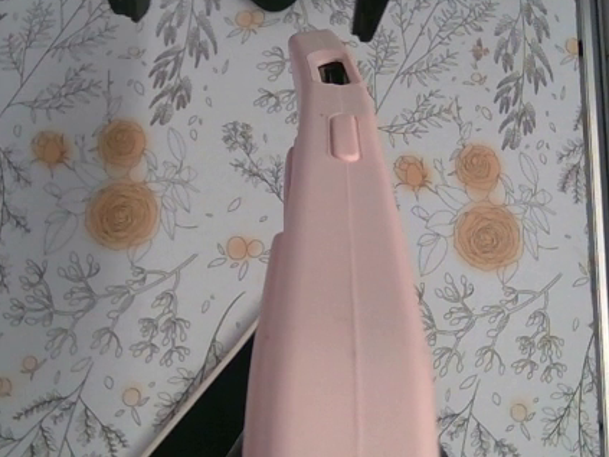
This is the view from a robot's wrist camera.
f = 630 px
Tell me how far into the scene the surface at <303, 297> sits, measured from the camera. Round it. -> 6 cm
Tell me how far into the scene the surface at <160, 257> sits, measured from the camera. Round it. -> 34 cm
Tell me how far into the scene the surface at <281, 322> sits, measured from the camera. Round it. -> 6 cm
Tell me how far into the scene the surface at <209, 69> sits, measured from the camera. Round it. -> 36 cm
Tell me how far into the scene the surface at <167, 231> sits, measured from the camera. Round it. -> 34 cm
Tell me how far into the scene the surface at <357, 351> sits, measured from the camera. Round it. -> 6 cm
